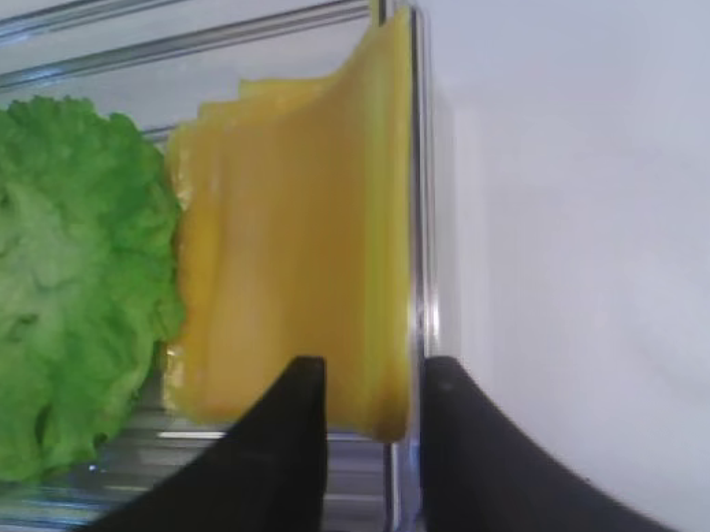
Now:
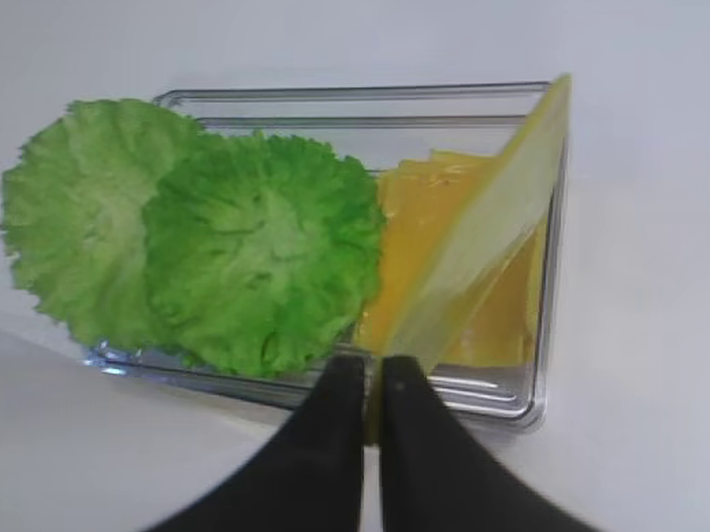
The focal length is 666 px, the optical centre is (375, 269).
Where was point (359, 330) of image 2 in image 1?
[170, 381]
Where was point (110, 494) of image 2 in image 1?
out of view
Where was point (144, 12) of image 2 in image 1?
out of view
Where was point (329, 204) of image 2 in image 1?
[103, 193]
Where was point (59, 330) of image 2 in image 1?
out of view
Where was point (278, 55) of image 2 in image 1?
out of view
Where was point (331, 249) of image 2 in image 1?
[112, 263]
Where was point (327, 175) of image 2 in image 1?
[93, 150]
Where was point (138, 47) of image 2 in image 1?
out of view
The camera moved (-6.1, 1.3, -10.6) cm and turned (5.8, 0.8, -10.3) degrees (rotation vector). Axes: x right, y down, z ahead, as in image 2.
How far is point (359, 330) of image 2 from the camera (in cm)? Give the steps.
Same point in image 1: (170, 381)
Lens distortion: small
Corrected for the turn = (170, 381) rotated by (-5.8, -0.8, 10.3) degrees = (132, 411)
Disparity in x = 132 − 359 = -227 px
Pixels from centre = 132 − 375 = -243 px
Depth = (focal length × move right − pixels from centre × move ahead) ÷ disparity = (666 × (-6.1) − (-243) × (-10.6)) ÷ (-227) = (-4062.6 − 2575.8) ÷ (-227) = -6638.4 ÷ (-227) = 29.2 cm
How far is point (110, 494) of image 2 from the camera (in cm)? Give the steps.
Same point in image 1: out of view, so can't triangulate
Estimated depth ≈ 33.6 cm
